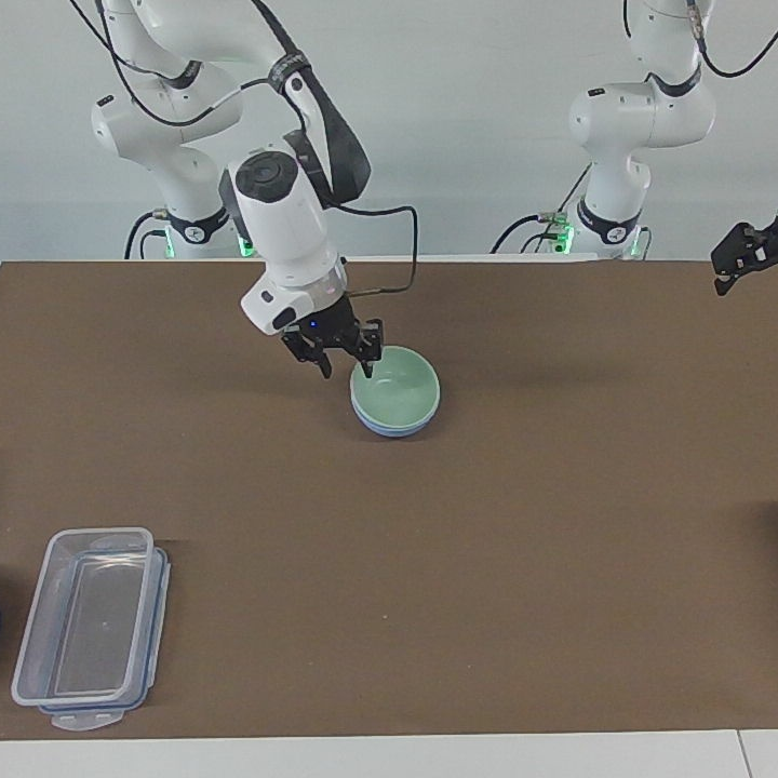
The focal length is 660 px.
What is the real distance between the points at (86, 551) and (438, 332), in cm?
63.3
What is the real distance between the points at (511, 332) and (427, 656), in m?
0.56
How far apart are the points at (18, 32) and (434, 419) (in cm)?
132.4
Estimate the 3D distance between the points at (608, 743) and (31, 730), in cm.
67.7
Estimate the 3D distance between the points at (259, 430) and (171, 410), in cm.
14.8
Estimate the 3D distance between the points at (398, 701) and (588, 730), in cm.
22.8
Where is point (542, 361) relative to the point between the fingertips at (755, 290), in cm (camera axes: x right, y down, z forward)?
-18.4, 7.1, 32.7
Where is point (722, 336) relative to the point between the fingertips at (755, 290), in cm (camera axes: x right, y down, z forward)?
13.4, 2.6, 36.5
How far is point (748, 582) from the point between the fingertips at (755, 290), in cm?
40.0
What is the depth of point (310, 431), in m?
1.03
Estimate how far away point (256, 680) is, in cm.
82.0
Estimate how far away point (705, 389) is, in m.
1.08
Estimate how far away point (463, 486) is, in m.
0.97
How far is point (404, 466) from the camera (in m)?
0.99
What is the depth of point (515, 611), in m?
0.87
